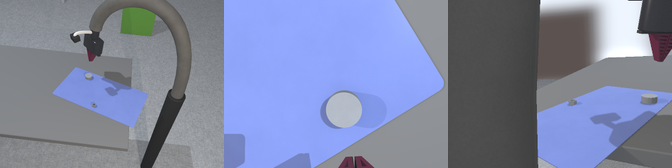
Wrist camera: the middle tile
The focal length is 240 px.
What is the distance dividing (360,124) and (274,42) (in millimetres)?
129

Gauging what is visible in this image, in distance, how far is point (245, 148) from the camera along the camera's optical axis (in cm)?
26.9

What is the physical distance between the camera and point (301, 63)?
0.255 meters

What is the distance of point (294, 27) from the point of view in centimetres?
25.1

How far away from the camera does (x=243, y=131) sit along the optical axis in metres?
0.267

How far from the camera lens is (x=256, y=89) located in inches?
10.27

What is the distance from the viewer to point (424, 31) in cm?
24.6

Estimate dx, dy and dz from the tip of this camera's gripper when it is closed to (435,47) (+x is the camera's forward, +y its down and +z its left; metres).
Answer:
(0.090, -0.094, -0.094)

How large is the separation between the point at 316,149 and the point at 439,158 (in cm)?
13.8

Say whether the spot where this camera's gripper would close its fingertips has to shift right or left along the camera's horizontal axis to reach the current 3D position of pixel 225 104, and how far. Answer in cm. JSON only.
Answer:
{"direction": "left", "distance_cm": 13.5}

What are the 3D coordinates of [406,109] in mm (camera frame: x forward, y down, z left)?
(255, 28, -77)

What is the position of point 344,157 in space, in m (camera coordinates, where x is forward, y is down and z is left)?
(0.266, 0.083, -0.010)

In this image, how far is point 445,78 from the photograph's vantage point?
0.822 ft

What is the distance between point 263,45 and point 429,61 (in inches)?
7.05

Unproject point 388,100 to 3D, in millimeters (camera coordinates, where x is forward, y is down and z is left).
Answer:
(255, 18, -57)

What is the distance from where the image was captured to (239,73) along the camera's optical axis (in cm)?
26.0

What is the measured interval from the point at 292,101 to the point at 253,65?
0.188ft

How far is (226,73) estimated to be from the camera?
0.260 metres

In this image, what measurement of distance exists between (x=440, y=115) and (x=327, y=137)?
0.127 m
